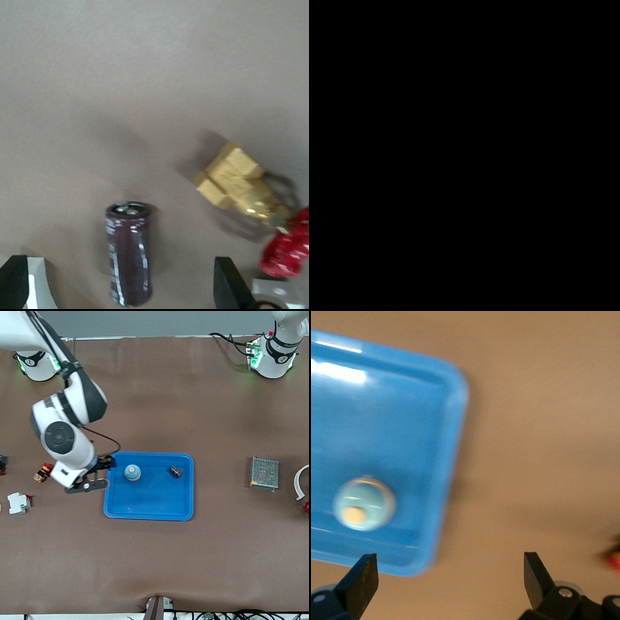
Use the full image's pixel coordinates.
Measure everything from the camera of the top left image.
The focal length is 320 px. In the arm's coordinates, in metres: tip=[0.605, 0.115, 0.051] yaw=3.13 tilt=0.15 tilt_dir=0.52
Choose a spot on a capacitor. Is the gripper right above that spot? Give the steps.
Capacitor: at (129, 254)
Where the gripper would land: (130, 246)
Error right in the picture ≈ -0.001 m
Error up in the picture ≈ -0.005 m
Picture right, in the arm's axes = (cos(yaw), sin(yaw)) = (cos(3.13), sin(3.13)) = (-1.000, 0.012)
Picture up, in the arm's axes = (-sin(yaw), cos(yaw)) = (-0.012, -1.000)
Move = error right × picture right + error up × picture up = -0.001 × (-1.000, 0.012) + (-0.005) × (-0.012, -1.000) = (0.001, 0.005) m
Target = tip + move = (0.605, 0.115) + (0.001, 0.005) = (0.606, 0.120) m
Length of the move = √(0.001² + 0.005²) = 0.005 m
Lined up (within 0.02 m)? 0.005 < 0.02, so yes
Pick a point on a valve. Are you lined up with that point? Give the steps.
Valve: at (260, 200)
Where the gripper would land: (130, 246)
Error right in the picture ≈ 0.076 m
Error up in the picture ≈ 0.033 m
Picture right, in the arm's axes = (cos(yaw), sin(yaw)) = (cos(3.13), sin(3.13)) = (-1.000, 0.012)
Picture up, in the arm's axes = (-sin(yaw), cos(yaw)) = (-0.012, -1.000)
Move = error right × picture right + error up × picture up = 0.076 × (-1.000, 0.012) + 0.033 × (-0.012, -1.000) = (-0.076, -0.032) m
Target = tip + move = (0.605, 0.115) + (-0.076, -0.032) = (0.529, 0.083) m
Length of the move = √((-0.076)² + (-0.032)²) = 0.082 m
Lined up (within 0.02 m)? 0.082 ≥ 0.02, so no
